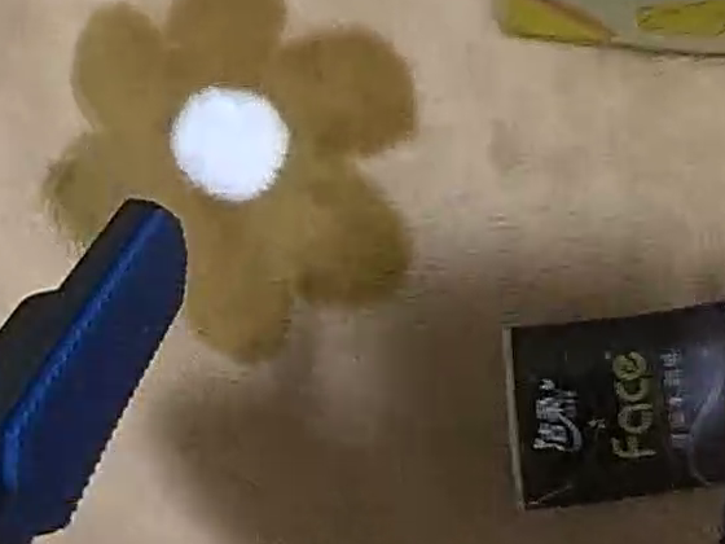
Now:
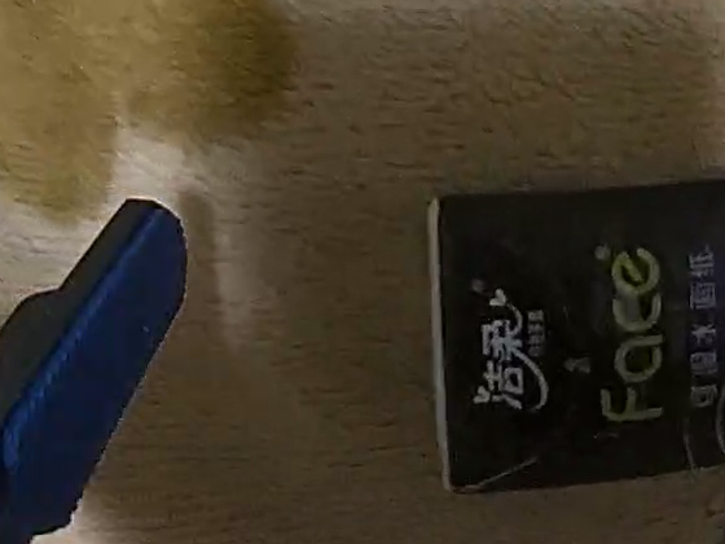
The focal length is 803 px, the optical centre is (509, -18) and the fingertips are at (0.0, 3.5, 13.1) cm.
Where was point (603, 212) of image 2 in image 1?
[610, 332]
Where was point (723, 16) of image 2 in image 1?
[684, 206]
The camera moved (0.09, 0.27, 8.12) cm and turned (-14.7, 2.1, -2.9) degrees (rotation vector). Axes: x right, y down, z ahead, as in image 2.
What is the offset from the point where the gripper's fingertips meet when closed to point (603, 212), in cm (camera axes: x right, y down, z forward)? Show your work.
Same point in image 1: (610, 332)
Lens distortion: too large to triangulate
Depth ≈ 11.1 cm
Right of the camera ≈ 1.4 cm
Down from the camera ≈ 3.3 cm
Offset = (right, down, depth) - fingertips = (1.4, 3.3, 11.1) - (0.0, 3.5, 13.1) = (1.4, -0.2, -2.0) cm
If I closed now, would that point be between the fingertips? yes
